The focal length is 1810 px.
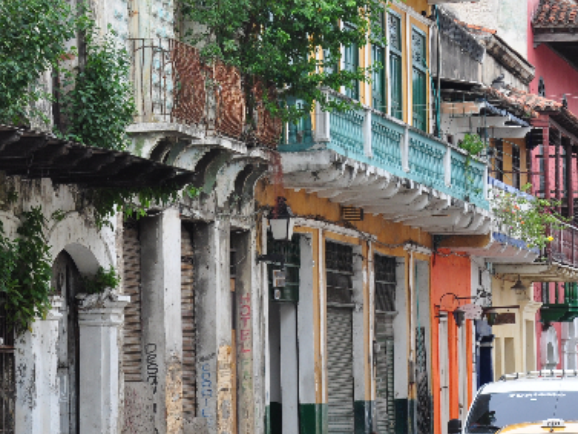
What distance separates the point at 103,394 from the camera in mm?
20330

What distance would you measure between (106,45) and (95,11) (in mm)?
655

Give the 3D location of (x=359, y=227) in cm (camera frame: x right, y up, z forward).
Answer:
(121, -18, 3102)

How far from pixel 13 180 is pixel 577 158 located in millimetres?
29926

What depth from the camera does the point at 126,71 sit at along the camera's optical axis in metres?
20.1

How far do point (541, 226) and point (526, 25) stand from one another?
9.82 meters

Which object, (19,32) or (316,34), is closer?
(19,32)

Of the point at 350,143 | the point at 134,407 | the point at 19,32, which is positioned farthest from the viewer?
the point at 350,143

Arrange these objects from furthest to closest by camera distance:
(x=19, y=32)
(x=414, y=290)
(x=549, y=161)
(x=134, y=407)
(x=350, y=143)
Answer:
(x=549, y=161), (x=414, y=290), (x=350, y=143), (x=134, y=407), (x=19, y=32)

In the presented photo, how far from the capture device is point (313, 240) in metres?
28.6

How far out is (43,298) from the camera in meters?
18.6

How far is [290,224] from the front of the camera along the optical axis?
26252mm

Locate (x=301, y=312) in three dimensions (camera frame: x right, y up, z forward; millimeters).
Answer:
(194, -1501, 28525)

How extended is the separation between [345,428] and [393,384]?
10.3ft

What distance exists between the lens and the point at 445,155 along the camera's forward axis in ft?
105

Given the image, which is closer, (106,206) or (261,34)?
(106,206)

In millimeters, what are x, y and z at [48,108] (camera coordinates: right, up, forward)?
(-2522, 1141, 18941)

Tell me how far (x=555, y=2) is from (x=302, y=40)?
2605 centimetres

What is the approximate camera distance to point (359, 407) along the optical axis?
101 ft

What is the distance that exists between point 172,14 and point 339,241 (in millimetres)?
7953

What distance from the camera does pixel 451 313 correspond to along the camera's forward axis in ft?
121

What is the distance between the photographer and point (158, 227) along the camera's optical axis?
73.2 ft

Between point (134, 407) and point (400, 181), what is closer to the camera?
point (134, 407)
